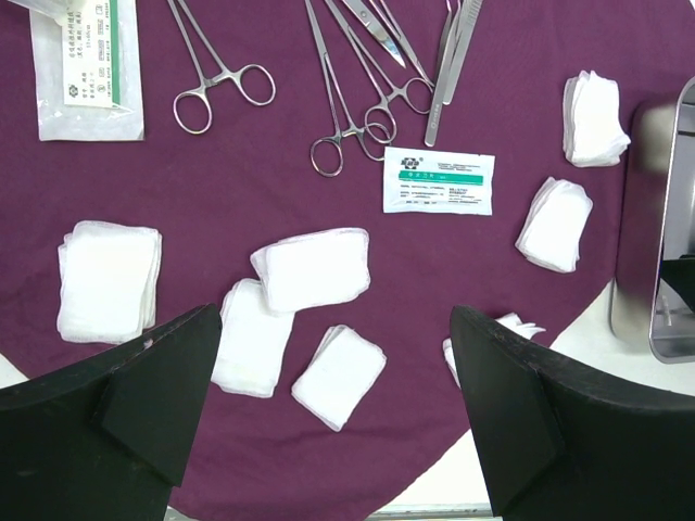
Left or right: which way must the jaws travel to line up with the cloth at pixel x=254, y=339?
left

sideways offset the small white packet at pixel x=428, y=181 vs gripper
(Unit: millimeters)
right: 66 millimeters

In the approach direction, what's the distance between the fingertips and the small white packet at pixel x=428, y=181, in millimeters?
around 175 millimeters

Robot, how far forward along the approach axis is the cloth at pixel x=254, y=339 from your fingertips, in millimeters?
around 66 millimeters

